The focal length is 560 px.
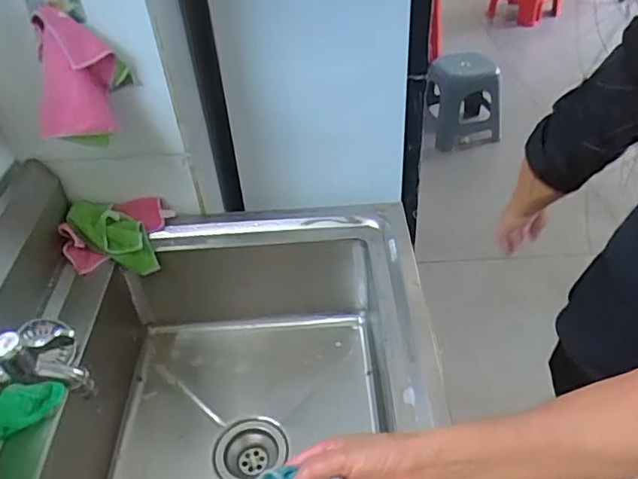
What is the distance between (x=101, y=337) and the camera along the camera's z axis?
0.95m

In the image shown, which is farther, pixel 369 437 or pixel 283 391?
pixel 283 391

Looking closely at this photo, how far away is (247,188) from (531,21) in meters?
1.88

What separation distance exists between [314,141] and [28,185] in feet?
1.91

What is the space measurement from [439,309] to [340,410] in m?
1.10

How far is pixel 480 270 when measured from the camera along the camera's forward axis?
1893 millimetres

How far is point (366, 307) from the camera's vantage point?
98.3 centimetres

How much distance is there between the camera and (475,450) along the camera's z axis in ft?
1.48

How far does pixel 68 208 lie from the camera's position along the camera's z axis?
866mm

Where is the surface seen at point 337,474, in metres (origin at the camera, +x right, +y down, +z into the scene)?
(0.015, 0.190, 0.454)

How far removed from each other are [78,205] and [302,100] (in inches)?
16.71

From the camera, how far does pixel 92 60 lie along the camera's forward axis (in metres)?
0.67

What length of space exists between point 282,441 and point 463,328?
49.47 inches

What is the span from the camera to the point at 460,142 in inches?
84.31

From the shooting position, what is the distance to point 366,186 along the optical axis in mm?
1498

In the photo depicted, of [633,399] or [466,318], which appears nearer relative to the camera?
[633,399]

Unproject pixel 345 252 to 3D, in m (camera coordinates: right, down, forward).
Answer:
(0.043, 0.021, 0.897)

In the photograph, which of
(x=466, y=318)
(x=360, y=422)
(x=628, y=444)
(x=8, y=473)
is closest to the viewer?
(x=628, y=444)

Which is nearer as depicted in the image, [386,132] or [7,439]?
[7,439]

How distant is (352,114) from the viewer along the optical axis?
1160 millimetres

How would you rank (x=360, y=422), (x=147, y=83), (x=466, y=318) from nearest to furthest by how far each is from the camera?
(x=147, y=83) < (x=360, y=422) < (x=466, y=318)

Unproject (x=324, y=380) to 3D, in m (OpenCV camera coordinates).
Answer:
(0.009, 0.230, 0.914)

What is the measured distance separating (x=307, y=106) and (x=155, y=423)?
0.62m
